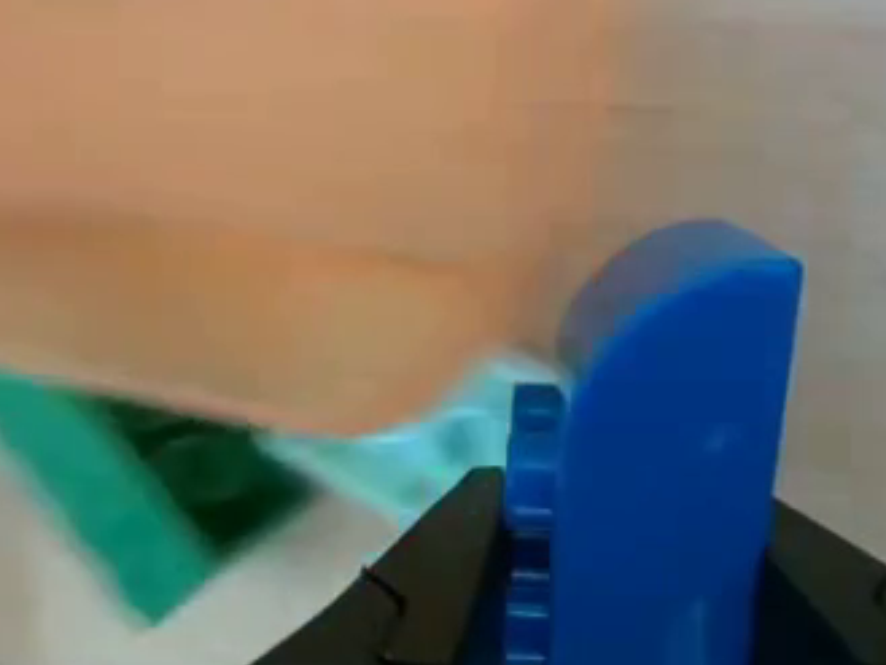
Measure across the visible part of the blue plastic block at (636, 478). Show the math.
Physical size ≈ 2.5 cm
Edge pixels: (510, 463), (772, 496)
Size in pixels = sqrt((772 - 510)^2 + (496 - 463)^2) = 264 px
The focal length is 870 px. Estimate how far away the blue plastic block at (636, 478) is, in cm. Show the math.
Distance from the camera = focal length * physical size / size in pixels = 870 * 2.5 / 264 = 8.2 cm
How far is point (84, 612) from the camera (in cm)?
19.1
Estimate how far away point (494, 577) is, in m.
0.077
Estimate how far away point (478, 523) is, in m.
0.085
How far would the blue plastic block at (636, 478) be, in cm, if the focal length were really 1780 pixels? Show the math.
Distance from the camera = focal length * physical size / size in pixels = 1780 * 2.5 / 264 = 16.9 cm
